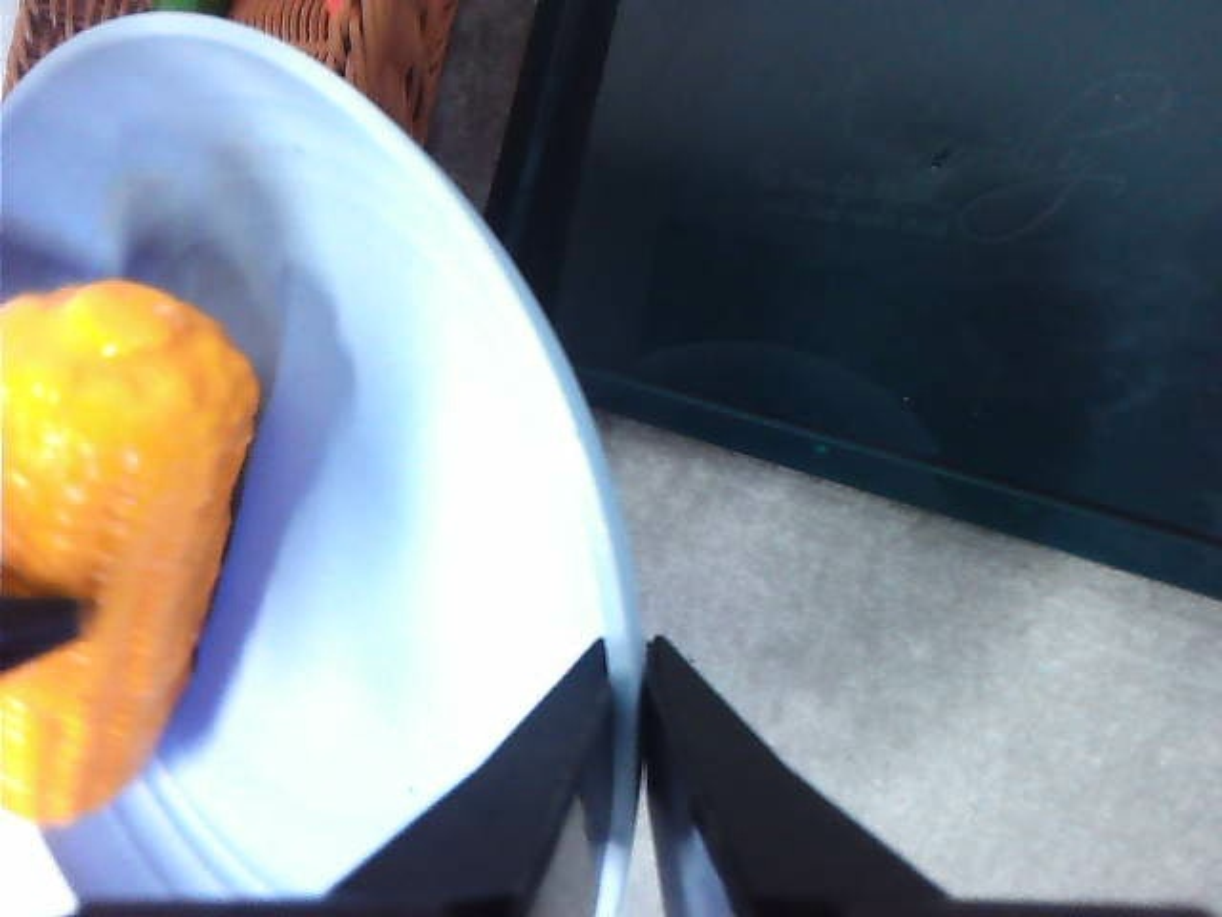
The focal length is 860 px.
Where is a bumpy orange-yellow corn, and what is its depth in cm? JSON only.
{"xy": [128, 396], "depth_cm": 14.4}
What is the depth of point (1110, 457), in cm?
18.9
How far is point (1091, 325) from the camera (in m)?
0.19
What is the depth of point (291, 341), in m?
0.16
